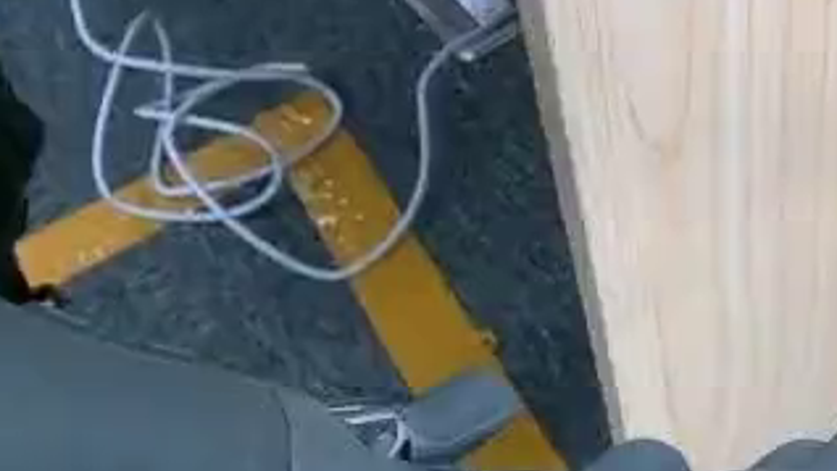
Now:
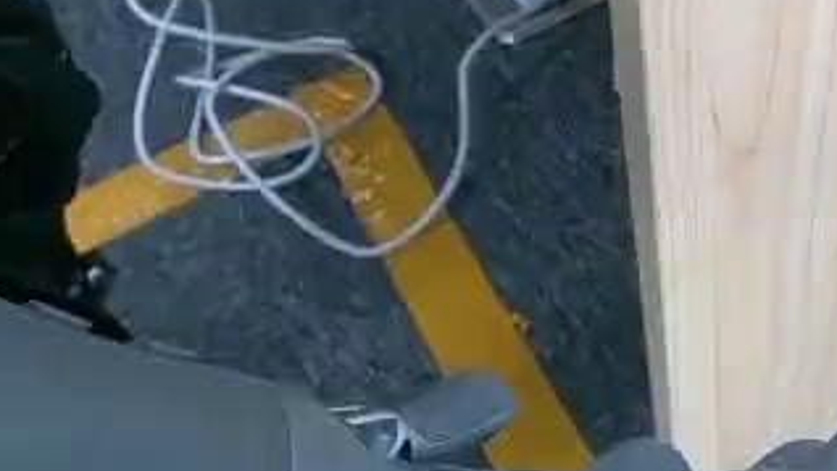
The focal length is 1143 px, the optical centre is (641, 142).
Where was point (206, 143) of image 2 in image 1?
[167, 174]
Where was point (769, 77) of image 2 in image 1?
[686, 73]
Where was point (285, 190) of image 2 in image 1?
[248, 219]
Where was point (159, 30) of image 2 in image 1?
[114, 63]
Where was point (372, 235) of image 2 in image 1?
[337, 259]
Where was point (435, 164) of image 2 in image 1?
[399, 185]
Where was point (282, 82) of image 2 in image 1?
[241, 110]
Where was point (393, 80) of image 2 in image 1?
[353, 103]
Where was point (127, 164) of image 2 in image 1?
[88, 199]
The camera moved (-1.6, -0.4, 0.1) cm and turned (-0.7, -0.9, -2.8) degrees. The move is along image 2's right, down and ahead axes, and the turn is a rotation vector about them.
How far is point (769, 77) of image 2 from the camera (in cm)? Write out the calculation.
In image 1: (686, 73)
Lens distortion: small
With the camera's turn undone = (686, 73) rotated by (0.7, 0.9, 2.8) degrees = (708, 62)
Disparity in x = 708 − 769 = -61 px
Pixels from centre = 708 − 641 = 67 px
Depth = (focal length × move right − pixels from centre × move ahead) / disparity = (1143 × (-1.6) − 67 × 0.1) / (-61) = (-1828.8 − 6.7) / (-61) = -1835.5 / (-61) = 30.1 cm
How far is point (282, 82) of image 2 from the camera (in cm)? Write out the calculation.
In image 1: (241, 110)
Lens distortion: small
With the camera's turn undone = (241, 110) rotated by (0.7, 0.9, 2.8) degrees = (263, 77)
Disparity in x = 263 − 282 = -19 px
Pixels from centre = 263 − 641 = -378 px
Depth = (focal length × move right − pixels from centre × move ahead) / disparity = (1143 × (-1.6) − (-378) × 0.1) / (-19) = (-1828.8 − (-37.8)) / (-19) = -1791 / (-19) = 94.3 cm
